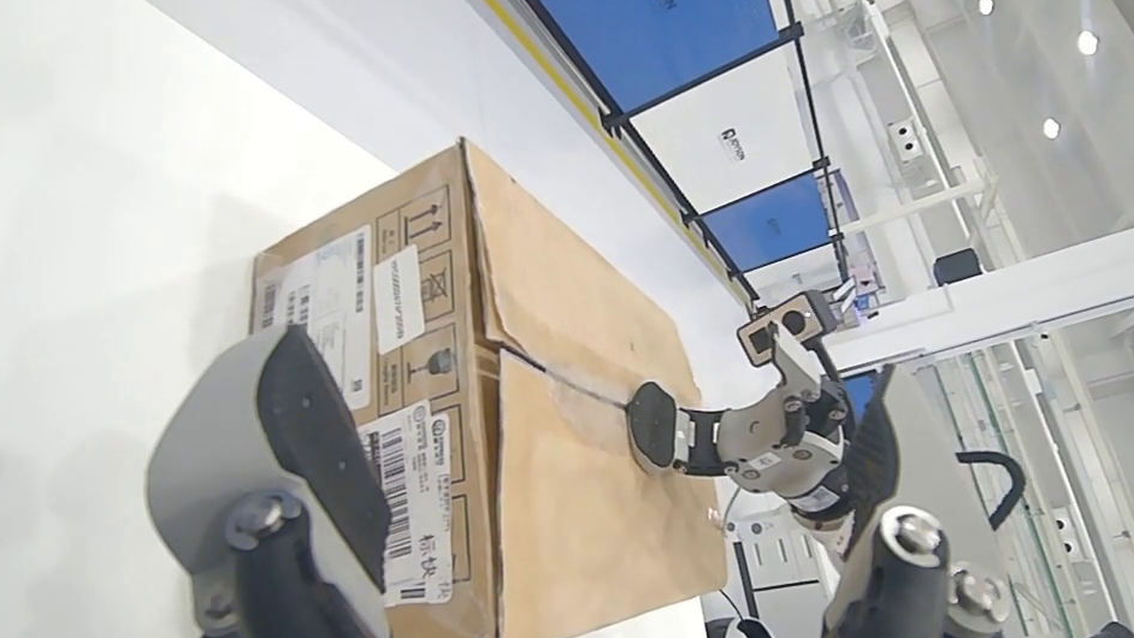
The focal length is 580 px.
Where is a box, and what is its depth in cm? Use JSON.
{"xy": [486, 349], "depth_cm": 25.9}
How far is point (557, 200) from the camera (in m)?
2.420
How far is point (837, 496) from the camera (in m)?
0.371
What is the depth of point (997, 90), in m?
6.360
